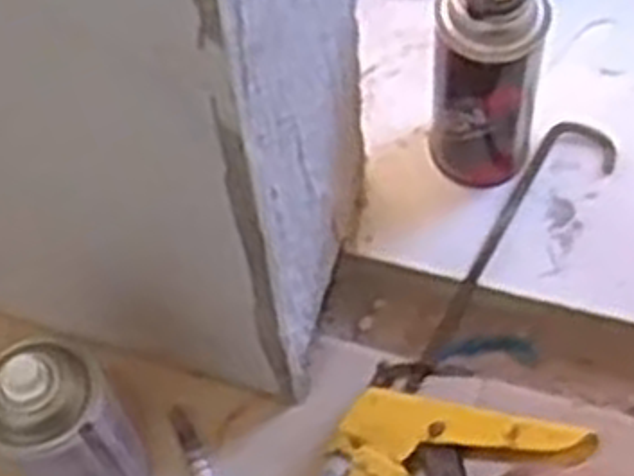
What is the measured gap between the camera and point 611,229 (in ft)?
2.856

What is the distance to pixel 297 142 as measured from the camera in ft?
2.223

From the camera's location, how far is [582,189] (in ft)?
2.896

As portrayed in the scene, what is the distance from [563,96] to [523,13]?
7.03 inches

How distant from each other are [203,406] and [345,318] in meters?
0.105

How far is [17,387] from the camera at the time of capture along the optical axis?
685mm

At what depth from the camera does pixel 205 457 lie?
0.846 meters

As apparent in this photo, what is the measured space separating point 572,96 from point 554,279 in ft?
0.446

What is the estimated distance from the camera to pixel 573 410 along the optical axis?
2.766ft

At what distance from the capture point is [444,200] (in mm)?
900

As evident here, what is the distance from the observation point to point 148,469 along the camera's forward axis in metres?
0.845

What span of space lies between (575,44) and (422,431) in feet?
1.003

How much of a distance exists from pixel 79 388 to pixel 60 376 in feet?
0.042

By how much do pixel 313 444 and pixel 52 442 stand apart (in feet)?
0.648

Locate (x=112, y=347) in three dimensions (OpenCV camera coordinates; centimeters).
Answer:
(-12.6, 6.8, 87.1)

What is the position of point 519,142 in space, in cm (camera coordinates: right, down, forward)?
(13.0, -6.1, 86.1)

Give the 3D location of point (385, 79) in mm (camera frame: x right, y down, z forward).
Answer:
(47, -109, 933)

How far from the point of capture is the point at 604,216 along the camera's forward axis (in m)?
0.874
